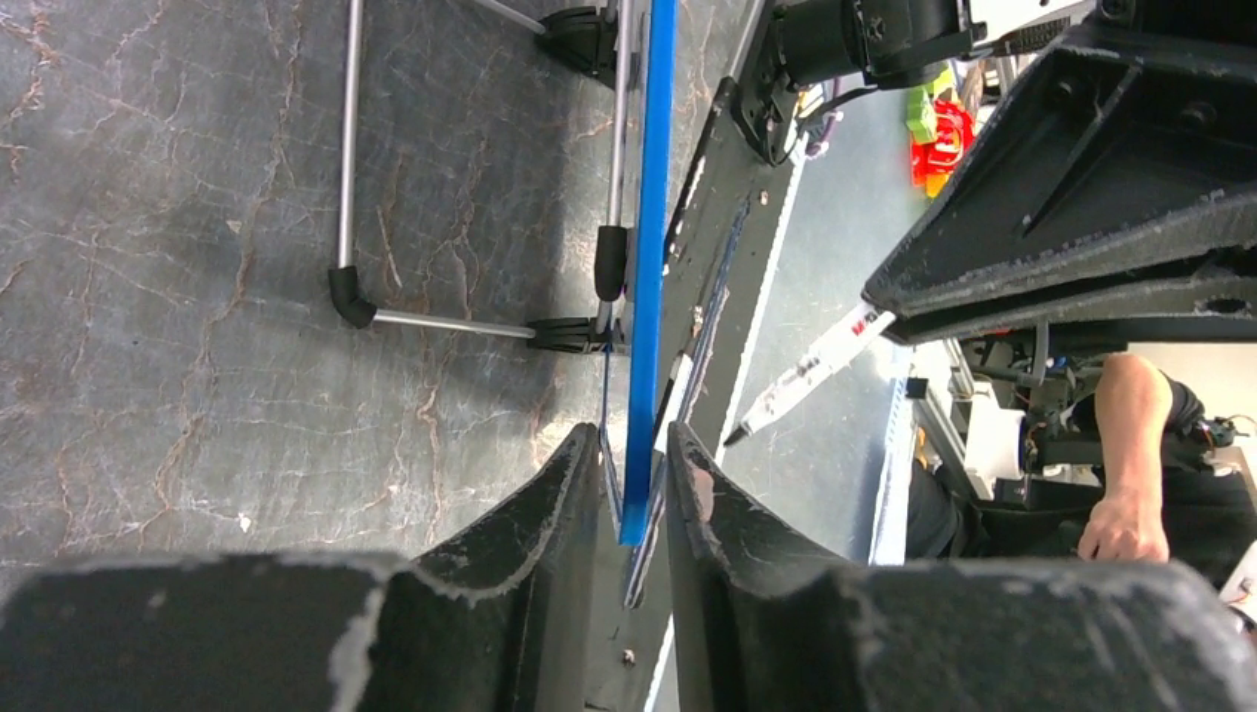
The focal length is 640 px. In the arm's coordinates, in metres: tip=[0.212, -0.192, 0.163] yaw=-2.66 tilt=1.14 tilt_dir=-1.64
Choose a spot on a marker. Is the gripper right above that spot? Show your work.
Marker: pixel (848, 337)
Spot straight below the gripper: (333, 408)
Error right in the picture ≈ 0.059 m
Error up in the picture ≈ 0.024 m
Picture right, in the arm's axes = (cos(yaw), sin(yaw)) = (cos(-2.66), sin(-2.66)) = (-0.886, -0.463)
Picture up, in the arm's axes = (-sin(yaw), cos(yaw)) = (0.463, -0.886)
Move = error right × picture right + error up × picture up = 0.059 × (-0.886, -0.463) + 0.024 × (0.463, -0.886) = (-0.041, -0.049) m
Goal = tip + move = (0.212, -0.192) + (-0.041, -0.049) = (0.171, -0.241) m
Length of the move = √((-0.041)² + (-0.049)²) = 0.064 m
Lined up (within 0.02 m)? 0.064 ≥ 0.02, so no
